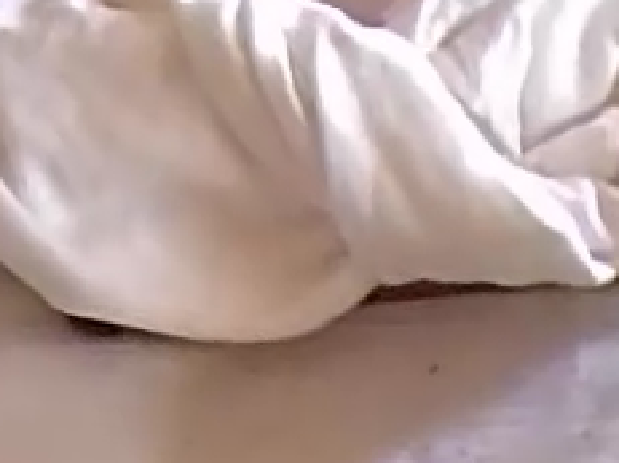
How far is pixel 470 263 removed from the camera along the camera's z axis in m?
0.350

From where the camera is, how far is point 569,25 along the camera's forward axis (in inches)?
13.90

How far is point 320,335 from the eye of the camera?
1.236 feet

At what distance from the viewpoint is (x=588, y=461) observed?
34.8 centimetres

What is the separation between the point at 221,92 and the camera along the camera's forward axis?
1.156 ft

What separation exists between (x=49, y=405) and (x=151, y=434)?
25mm

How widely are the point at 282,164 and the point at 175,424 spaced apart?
6.7cm

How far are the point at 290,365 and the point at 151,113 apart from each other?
7.1 cm

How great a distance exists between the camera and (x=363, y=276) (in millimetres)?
357

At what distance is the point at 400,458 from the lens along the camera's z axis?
352 millimetres

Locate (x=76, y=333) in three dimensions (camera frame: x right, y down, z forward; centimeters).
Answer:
(-5.7, 2.5, 36.9)

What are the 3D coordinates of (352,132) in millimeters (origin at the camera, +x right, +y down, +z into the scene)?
(10, -22, 340)

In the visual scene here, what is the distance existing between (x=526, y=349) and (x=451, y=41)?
3.11 inches

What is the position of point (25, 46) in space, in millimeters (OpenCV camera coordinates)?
(-71, -46, 377)

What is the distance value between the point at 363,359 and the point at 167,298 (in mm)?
54

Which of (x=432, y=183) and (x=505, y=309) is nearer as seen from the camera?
(x=432, y=183)

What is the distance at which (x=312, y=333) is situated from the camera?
1.225 feet

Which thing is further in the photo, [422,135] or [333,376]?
[333,376]

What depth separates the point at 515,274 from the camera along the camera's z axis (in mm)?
350

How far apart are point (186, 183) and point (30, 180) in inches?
1.50
